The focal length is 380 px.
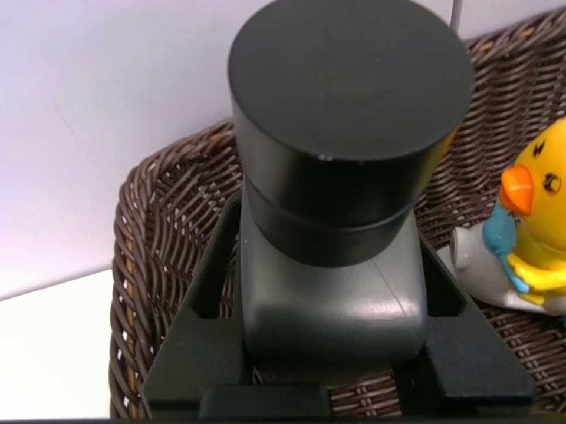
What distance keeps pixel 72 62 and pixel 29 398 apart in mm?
225

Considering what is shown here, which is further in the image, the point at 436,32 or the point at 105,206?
the point at 105,206

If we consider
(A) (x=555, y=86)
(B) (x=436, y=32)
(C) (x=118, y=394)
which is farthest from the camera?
(A) (x=555, y=86)

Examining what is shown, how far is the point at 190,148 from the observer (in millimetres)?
193

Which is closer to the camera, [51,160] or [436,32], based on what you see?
[436,32]

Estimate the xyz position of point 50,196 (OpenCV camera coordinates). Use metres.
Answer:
(-0.137, -0.009, 0.221)

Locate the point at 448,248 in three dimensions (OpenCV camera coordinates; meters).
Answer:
(0.092, 0.020, 0.211)

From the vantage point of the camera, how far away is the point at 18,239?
0.246 meters

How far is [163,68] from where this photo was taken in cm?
17.2

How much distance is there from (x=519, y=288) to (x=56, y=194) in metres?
0.246

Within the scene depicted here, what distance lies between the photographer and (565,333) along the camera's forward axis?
0.643 feet

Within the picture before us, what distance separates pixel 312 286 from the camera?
71mm

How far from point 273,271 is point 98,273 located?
0.871 ft

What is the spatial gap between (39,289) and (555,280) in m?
0.339

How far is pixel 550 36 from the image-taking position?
0.599 feet

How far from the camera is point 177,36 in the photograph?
162 mm

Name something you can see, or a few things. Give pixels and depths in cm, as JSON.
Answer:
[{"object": "black square bottle", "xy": [333, 305], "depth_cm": 7.0}]

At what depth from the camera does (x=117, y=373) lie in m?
0.141
